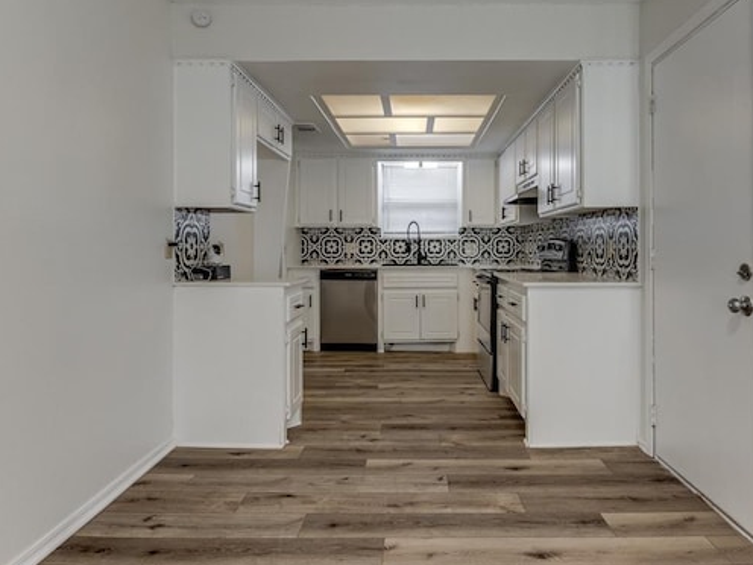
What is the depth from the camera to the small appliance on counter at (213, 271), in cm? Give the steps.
Edge pixels: (190, 272), (231, 272)
Actual span across the view ≈ 25.0 cm
Span in the image = 231 − 190 = 41 px
Focal length ≈ 530 px
Distance = focal length × actual span ÷ span in the image = 530 × 25.0 ÷ 41 = 323.2 cm
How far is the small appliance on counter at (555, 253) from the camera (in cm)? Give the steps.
Edge pixels: (539, 255), (576, 255)
Actual span across the view ≈ 31.0 cm
Span in the image = 576 − 539 = 37 px
Distance = focal length × actual span ÷ span in the image = 530 × 31.0 ÷ 37 = 444.1 cm
